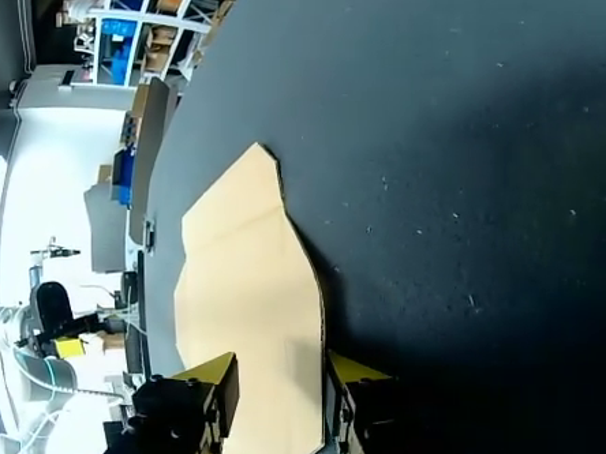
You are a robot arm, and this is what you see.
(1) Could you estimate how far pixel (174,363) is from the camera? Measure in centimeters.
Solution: 35.2 cm.
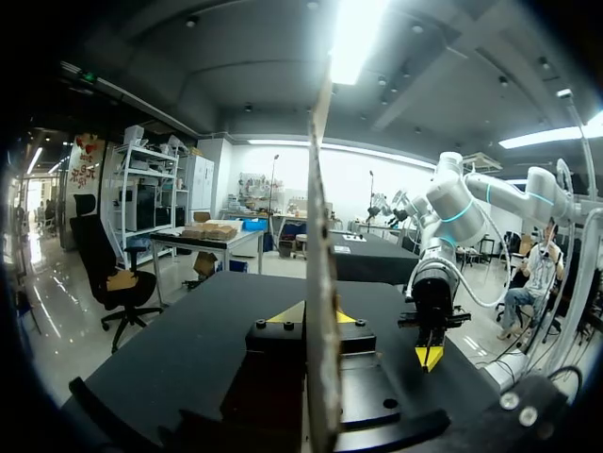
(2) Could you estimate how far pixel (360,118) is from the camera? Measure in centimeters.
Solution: 397.4 cm.
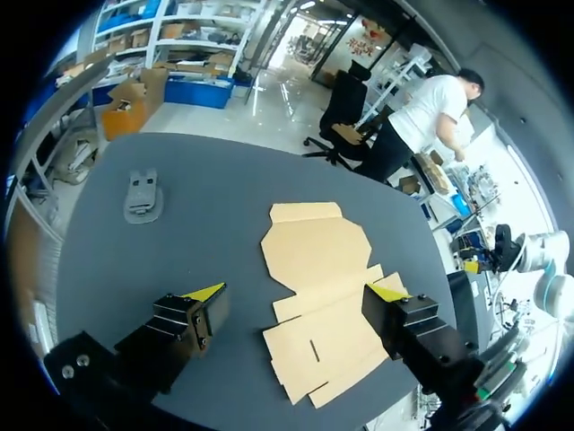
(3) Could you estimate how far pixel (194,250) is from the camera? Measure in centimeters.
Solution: 27.1 cm.
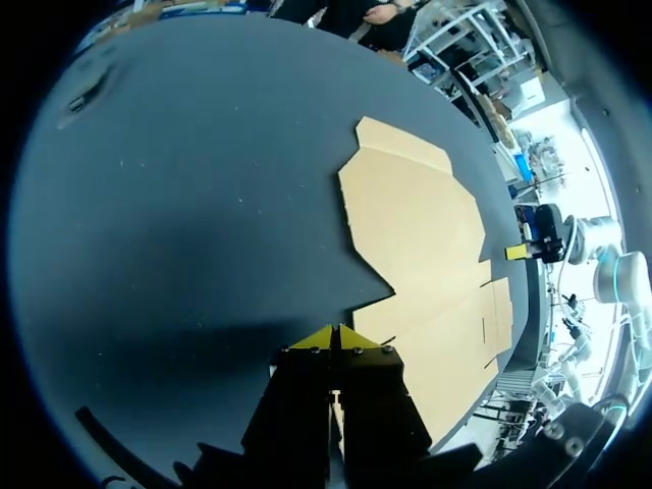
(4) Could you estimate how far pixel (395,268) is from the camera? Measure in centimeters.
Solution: 18.1 cm.
